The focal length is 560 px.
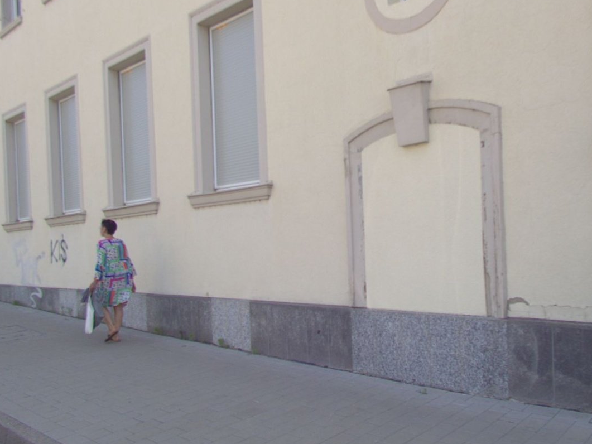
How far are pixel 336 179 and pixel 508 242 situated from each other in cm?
192

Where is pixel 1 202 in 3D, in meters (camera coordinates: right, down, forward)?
(-6.42, -0.39, 12.85)

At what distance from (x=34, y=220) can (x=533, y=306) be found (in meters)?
10.2

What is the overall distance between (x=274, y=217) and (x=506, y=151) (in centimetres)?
280

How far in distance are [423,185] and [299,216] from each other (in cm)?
159

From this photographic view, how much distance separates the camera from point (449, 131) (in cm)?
464

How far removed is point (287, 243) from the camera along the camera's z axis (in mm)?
6112

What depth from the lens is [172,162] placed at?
7.80 metres

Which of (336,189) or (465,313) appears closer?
(465,313)

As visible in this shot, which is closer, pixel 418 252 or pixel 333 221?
pixel 418 252

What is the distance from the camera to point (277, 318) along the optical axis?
243 inches

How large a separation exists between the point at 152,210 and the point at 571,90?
5.89m

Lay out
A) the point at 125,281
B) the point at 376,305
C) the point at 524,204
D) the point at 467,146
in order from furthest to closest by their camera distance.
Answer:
the point at 125,281 → the point at 376,305 → the point at 467,146 → the point at 524,204

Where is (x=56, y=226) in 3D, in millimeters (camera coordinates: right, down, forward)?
(-4357, 90, 10626)

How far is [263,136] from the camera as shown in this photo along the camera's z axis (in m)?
6.41

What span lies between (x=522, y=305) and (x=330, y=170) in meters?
2.33

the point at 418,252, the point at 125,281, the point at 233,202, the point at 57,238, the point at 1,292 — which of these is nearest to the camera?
the point at 418,252

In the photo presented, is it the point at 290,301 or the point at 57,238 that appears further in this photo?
the point at 57,238

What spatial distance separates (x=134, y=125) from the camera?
8.95 metres

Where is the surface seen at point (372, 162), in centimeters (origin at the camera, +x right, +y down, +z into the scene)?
(73, -54, 523)

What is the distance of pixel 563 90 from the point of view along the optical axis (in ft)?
13.0

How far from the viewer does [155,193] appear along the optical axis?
8.14m

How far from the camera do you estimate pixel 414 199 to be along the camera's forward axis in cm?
488
